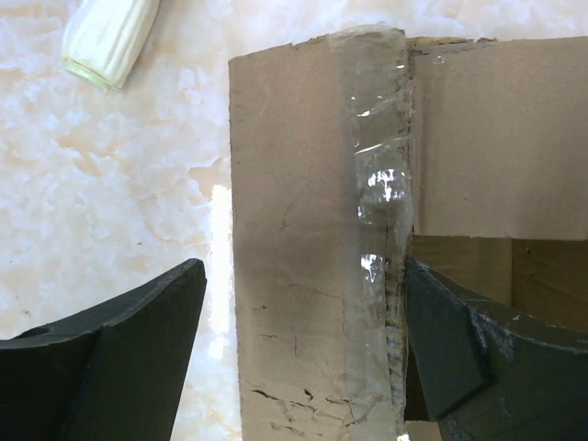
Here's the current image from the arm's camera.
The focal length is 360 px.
Camera-to-point at column 27, row 271 range? Report lengths in inches. Leave out the unit.
12.6
What depth does the camera see the point at column 276, row 197 at? Report lengths in inches. Leave out the unit.
5.9
How far off is the point at column 424, row 32 from the point at column 182, row 348? Report lengths in inches. Leave out the unit.
9.7
